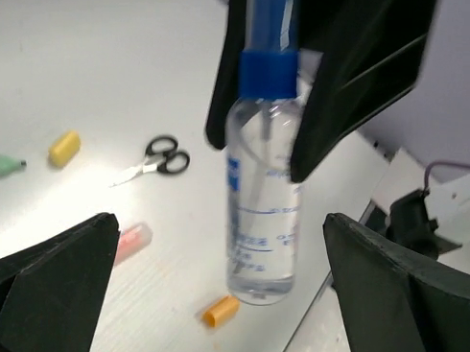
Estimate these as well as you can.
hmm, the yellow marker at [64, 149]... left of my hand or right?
left
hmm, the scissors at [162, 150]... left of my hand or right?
left
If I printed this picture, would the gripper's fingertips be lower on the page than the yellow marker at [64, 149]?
yes
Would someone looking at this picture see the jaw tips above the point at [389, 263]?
yes
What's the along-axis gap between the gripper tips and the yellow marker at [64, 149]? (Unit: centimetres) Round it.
22 cm
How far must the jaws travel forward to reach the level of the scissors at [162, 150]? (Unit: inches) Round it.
11 in
